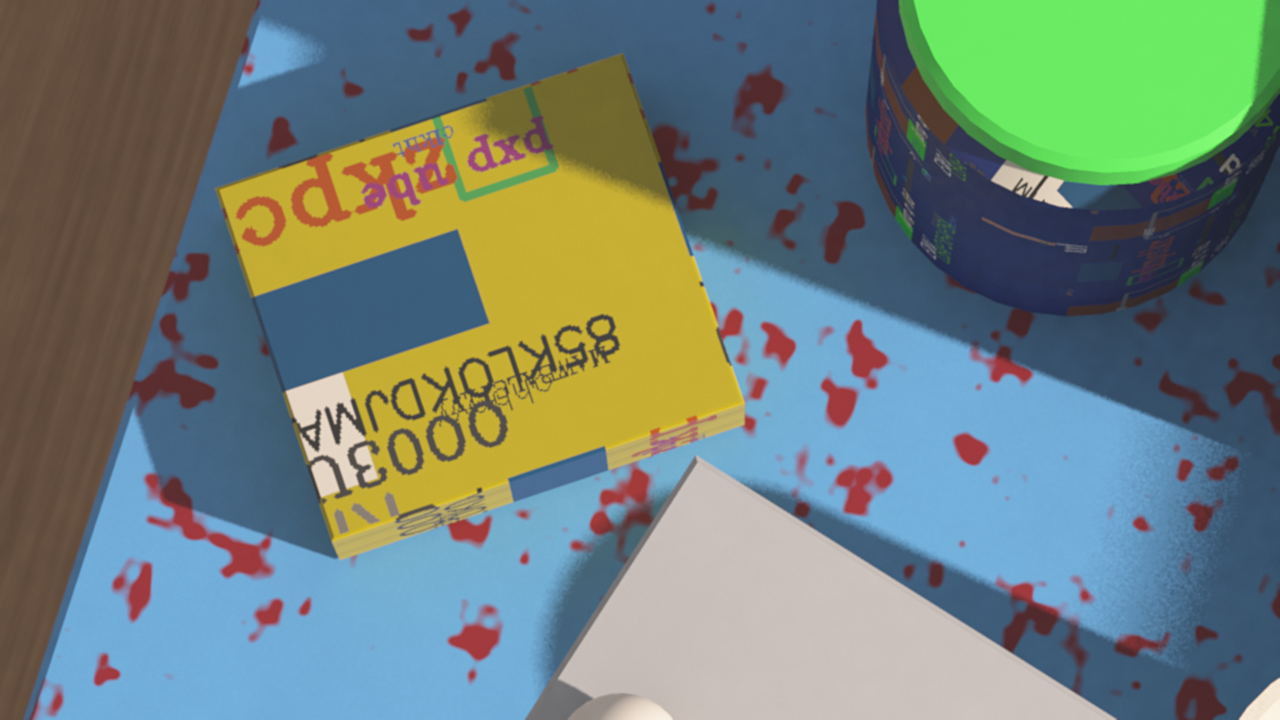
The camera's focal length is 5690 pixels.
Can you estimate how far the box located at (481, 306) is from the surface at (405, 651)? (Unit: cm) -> 7.4
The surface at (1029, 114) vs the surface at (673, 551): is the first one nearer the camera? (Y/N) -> N.
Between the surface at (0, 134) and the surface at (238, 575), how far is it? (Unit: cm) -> 67.6
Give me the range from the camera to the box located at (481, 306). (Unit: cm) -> 116.0
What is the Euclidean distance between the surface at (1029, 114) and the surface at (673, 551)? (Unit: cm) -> 19.5
